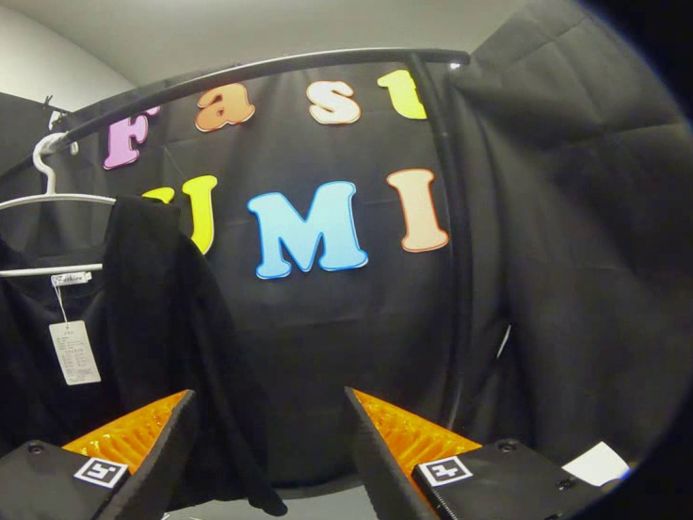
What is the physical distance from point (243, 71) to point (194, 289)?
0.261 metres

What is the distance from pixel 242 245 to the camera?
0.872m

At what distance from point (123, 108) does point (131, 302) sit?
22.9 centimetres

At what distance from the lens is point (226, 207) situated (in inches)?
34.43

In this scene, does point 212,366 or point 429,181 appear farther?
point 429,181

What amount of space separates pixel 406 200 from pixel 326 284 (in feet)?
1.287

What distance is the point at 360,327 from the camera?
89.8 cm

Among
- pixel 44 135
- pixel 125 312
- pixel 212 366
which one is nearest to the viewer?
pixel 125 312

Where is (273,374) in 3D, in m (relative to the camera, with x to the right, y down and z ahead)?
(-0.211, 0.405, 0.854)

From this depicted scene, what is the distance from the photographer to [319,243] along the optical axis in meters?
0.900

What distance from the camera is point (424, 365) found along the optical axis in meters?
0.937

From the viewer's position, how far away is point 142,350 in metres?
0.240

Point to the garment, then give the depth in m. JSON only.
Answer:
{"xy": [136, 317], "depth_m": 0.242}

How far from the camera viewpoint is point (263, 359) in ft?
2.797

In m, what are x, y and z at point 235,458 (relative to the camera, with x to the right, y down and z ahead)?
(-0.120, 0.286, 0.284)

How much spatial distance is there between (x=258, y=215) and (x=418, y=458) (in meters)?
0.888

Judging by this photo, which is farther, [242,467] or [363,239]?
[363,239]

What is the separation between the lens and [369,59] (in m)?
0.213
